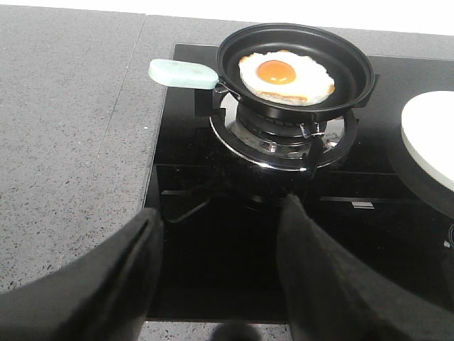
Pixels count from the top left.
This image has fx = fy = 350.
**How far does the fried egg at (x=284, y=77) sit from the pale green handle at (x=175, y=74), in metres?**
0.128 metres.

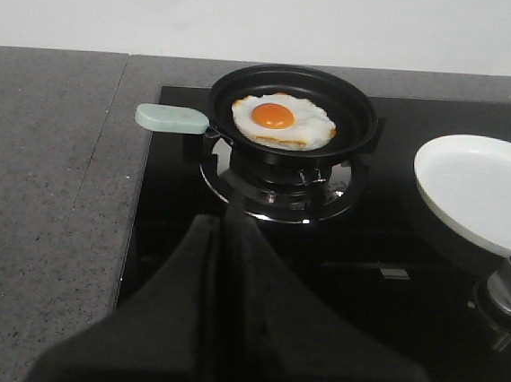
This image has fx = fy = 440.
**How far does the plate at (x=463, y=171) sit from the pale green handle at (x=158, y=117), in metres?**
0.354 metres.

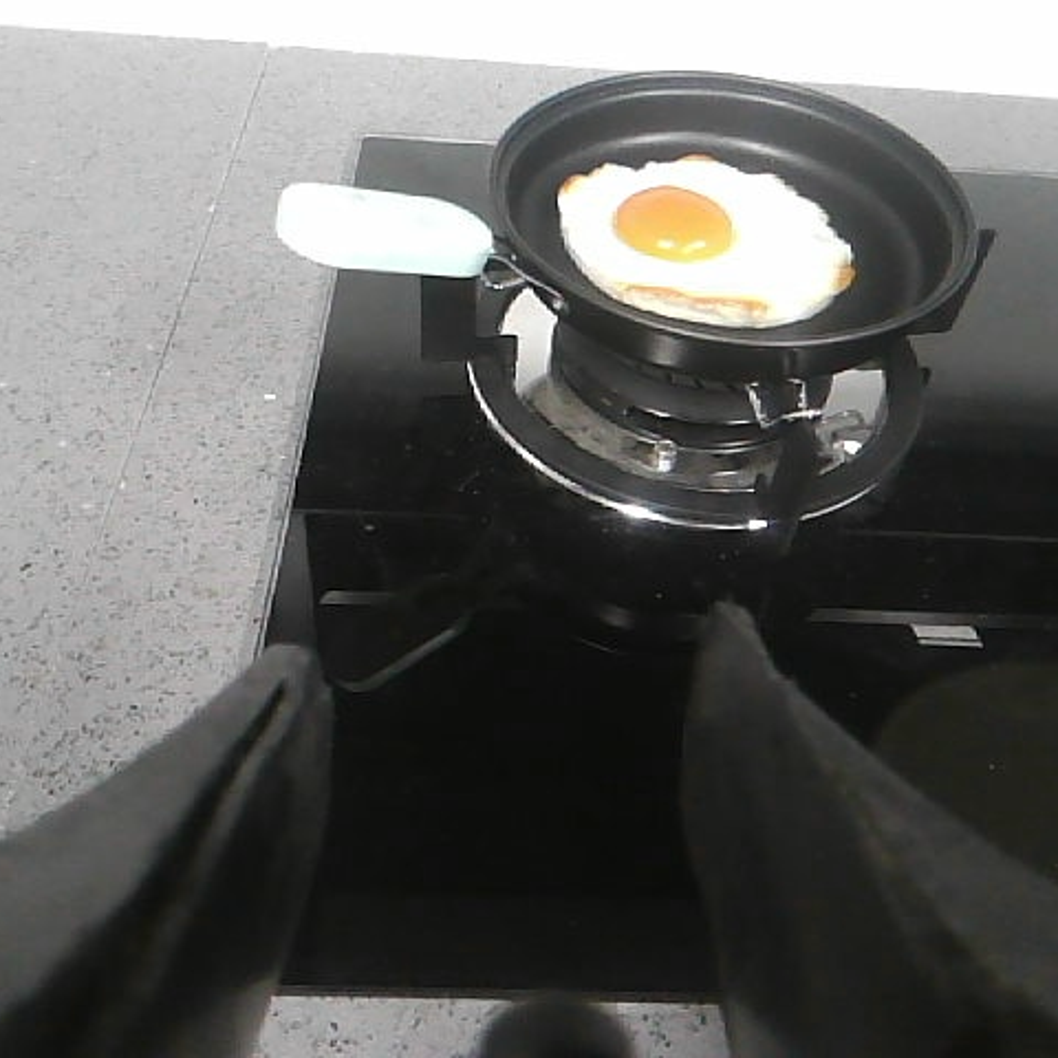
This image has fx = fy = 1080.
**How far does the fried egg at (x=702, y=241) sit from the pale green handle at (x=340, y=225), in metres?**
0.133 metres.

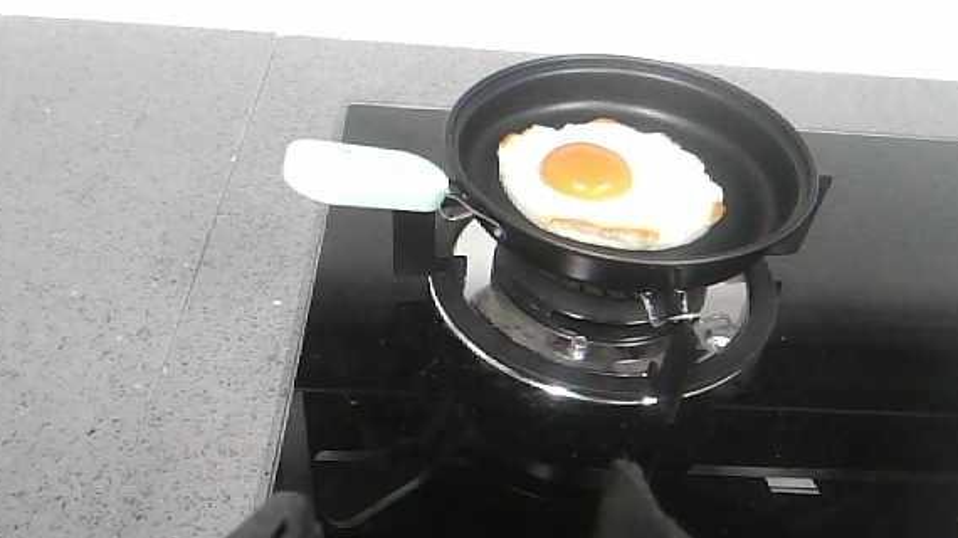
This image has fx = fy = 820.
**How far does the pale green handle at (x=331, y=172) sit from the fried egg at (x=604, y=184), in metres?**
0.133 metres.

